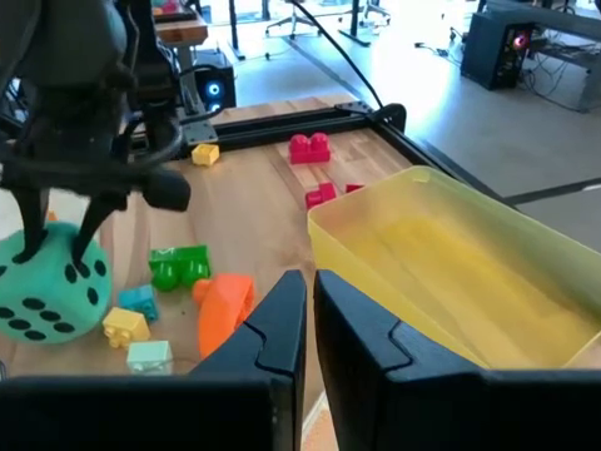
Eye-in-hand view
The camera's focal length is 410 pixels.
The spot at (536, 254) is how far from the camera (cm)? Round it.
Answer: It's about 43 centimeters away.
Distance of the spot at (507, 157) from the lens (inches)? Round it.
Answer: Close to 96 inches.
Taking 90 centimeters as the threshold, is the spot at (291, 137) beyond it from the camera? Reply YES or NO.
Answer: NO.
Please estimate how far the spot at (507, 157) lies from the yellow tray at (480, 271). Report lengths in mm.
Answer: The distance is about 2273 millimeters.
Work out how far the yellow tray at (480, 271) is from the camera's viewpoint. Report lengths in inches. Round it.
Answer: It's about 18 inches away.
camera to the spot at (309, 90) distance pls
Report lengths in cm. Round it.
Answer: Roughly 321 centimeters from the viewpoint.
